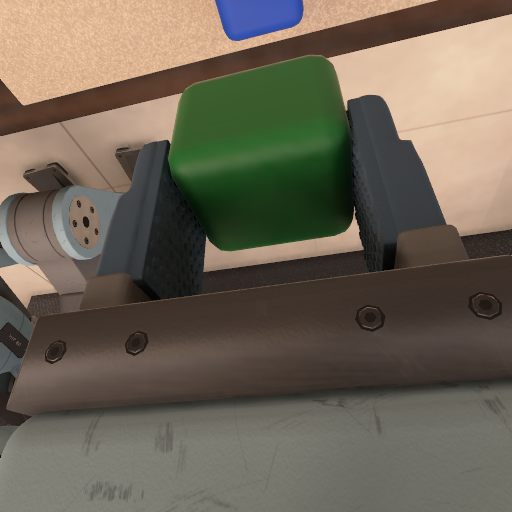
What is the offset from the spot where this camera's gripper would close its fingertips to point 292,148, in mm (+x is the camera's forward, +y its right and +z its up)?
(-27, 6, -2)

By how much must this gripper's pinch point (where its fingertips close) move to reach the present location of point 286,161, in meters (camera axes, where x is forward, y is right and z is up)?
(-0.025, 0.005, -0.005)

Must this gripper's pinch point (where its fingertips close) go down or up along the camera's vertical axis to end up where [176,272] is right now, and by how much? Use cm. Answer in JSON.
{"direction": "down", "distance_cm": 3.6}

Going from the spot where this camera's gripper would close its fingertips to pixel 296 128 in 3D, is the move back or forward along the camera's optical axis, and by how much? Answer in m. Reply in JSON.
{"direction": "back", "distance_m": 0.028}

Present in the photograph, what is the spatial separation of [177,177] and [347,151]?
50 mm

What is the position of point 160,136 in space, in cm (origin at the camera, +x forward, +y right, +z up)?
(101.7, -26.3, 32.9)

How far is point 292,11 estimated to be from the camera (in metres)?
0.21

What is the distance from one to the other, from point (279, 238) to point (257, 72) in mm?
55

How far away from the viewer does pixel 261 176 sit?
107mm

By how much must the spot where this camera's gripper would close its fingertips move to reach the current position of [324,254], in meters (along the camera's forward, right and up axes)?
(1.372, 0.275, -0.025)

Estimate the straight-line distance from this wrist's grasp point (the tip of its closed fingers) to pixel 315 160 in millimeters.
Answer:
29

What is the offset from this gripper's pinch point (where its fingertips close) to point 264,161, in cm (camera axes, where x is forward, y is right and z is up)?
(-2.5, -0.1, -0.5)

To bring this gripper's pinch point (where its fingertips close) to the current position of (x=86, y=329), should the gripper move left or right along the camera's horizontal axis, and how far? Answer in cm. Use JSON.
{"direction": "left", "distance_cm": 3.8}

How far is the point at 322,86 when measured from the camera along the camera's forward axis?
0.350ft

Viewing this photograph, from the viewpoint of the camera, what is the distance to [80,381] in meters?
0.07

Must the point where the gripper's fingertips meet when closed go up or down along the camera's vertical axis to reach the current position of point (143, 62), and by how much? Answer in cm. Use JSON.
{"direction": "up", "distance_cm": 14.6}

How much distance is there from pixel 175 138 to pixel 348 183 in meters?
0.05

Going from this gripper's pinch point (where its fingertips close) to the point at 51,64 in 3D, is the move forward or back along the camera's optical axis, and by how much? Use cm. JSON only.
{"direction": "forward", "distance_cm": 21.1}

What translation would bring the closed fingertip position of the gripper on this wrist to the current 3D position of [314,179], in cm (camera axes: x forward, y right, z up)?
(-2.0, 1.3, -0.9)

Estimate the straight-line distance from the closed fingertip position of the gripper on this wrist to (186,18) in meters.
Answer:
0.25
